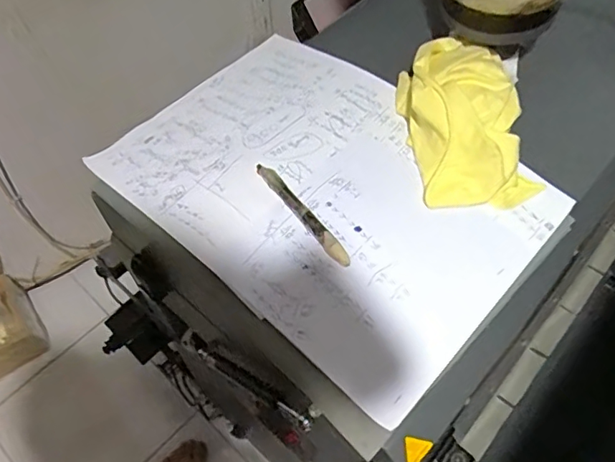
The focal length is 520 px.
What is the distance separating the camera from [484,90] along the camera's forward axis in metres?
0.518

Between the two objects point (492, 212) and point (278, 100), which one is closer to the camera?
point (492, 212)

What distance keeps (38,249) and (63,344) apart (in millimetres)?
282

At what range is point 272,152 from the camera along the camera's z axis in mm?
545

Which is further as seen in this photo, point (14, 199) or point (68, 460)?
point (68, 460)

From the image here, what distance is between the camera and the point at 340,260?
46.2 centimetres

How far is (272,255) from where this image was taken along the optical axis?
0.474 m

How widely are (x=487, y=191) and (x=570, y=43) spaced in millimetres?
254

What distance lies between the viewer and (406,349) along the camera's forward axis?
0.434 meters

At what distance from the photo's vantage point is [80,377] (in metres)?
1.542

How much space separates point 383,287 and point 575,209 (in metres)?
0.218

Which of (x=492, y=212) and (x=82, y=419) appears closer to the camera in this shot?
(x=492, y=212)

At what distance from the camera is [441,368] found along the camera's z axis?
431 mm

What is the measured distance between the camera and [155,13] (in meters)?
1.309

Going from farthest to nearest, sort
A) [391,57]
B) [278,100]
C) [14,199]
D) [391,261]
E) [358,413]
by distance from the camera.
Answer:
[14,199] → [391,57] → [278,100] → [391,261] → [358,413]

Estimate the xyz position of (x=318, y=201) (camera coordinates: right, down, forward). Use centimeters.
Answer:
(1.1, -2.9, 50.8)

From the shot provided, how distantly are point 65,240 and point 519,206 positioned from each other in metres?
1.327

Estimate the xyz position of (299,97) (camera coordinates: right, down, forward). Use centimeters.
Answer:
(-0.8, -14.9, 59.0)

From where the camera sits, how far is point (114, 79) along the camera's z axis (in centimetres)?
142.8

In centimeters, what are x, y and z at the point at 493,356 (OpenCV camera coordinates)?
(16.0, 10.8, 45.2)

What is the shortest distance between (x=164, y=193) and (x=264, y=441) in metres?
0.962

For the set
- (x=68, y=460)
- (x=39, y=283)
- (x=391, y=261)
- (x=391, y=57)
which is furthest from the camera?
(x=68, y=460)

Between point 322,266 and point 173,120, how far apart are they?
10.19 inches
